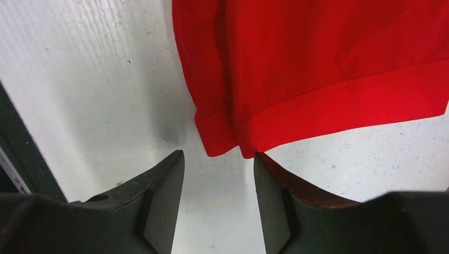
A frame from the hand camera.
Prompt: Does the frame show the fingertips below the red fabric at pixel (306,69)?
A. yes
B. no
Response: A. yes

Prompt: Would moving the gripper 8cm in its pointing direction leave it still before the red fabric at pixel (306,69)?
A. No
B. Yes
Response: A. No

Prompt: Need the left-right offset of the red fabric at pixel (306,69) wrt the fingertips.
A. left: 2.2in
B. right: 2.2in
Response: B. right: 2.2in

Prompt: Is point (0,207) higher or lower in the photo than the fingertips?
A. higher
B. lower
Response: B. lower

